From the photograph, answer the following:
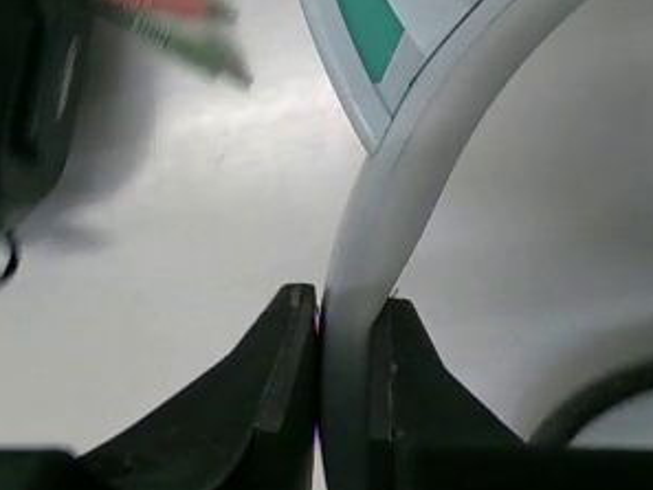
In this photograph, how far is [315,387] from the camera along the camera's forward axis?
0.431 ft

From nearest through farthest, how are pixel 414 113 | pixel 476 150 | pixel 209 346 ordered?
pixel 414 113 → pixel 476 150 → pixel 209 346

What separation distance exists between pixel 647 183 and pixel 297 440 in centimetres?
19.8

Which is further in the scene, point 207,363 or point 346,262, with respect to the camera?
point 207,363

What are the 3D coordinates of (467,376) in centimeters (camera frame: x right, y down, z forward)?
(4.9, 4.5, 29.6)

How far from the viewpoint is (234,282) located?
303mm

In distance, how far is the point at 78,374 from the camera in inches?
12.56

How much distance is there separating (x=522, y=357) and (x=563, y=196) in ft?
0.186

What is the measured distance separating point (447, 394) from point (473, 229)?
0.193 metres

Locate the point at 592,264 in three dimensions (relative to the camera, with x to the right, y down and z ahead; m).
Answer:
(0.088, 0.007, 0.282)

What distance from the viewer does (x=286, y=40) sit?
0.930 ft

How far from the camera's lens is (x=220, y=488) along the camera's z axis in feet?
0.215

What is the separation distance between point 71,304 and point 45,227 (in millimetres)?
29

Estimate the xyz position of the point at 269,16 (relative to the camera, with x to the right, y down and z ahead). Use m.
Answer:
(-0.018, -0.075, 0.283)

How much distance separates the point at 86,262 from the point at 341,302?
0.656ft

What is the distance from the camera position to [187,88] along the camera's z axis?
0.292 metres

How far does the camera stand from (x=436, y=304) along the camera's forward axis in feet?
0.961

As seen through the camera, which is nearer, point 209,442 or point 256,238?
point 209,442

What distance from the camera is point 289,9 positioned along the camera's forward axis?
282 mm

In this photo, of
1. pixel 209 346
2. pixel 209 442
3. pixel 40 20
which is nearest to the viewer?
pixel 209 442

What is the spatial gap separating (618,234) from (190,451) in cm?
22.6

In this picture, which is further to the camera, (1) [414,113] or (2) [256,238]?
(2) [256,238]

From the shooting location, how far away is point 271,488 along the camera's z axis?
9.1 cm
